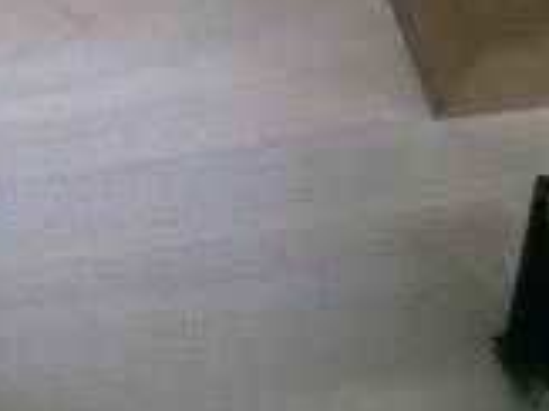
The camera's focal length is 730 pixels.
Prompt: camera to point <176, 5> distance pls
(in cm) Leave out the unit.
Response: 12.3

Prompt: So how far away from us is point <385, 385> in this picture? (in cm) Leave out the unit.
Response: 10.0

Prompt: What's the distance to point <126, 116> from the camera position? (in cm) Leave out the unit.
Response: 11.2

